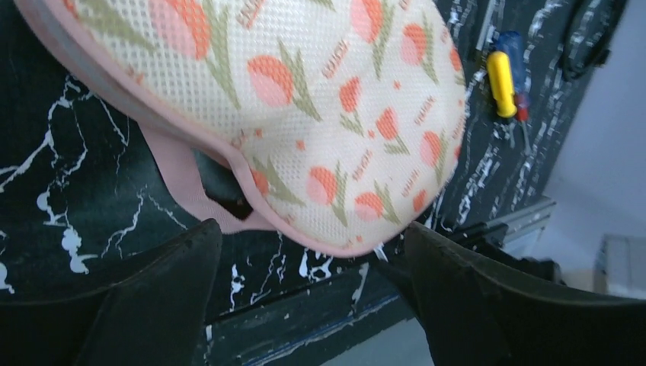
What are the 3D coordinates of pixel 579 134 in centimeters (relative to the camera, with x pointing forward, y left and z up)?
(58.4, -47.1, 9.3)

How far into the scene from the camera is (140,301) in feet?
0.262

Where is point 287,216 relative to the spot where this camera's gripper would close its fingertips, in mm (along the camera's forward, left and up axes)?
(58, 16, -2)

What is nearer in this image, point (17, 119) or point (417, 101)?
point (17, 119)

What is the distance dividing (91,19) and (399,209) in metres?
0.217

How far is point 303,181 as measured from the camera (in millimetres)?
201

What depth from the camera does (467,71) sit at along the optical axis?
1.060ft

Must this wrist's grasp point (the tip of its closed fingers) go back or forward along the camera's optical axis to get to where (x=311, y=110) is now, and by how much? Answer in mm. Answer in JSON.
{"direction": "forward", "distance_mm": 34}

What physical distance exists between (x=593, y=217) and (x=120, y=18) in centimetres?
75.4

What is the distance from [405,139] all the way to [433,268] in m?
0.145

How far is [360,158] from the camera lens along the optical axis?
0.725 feet

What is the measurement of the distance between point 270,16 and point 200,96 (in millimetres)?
49

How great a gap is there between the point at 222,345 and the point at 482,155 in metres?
0.361

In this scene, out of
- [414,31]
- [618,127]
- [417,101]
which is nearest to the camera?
[414,31]

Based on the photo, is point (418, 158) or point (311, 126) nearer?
point (311, 126)

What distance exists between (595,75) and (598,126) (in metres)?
0.087

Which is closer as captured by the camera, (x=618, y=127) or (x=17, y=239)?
(x=17, y=239)

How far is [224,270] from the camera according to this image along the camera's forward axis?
24.4cm

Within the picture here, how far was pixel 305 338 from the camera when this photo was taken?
0.340m

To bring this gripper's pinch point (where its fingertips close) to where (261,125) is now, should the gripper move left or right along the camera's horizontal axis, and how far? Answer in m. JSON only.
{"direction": "left", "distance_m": 0.026}

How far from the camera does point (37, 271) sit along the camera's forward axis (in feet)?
0.566

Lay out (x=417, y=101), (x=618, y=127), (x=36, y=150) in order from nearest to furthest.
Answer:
1. (x=36, y=150)
2. (x=417, y=101)
3. (x=618, y=127)

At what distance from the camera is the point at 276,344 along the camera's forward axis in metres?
0.319

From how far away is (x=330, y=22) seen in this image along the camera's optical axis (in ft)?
0.548

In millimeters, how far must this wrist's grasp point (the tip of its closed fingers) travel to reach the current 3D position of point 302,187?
57

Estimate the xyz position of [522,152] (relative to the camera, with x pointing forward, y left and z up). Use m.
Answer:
(0.475, -0.299, 0.048)

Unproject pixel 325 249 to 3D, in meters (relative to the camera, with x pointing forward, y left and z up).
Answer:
(0.235, -0.006, -0.045)
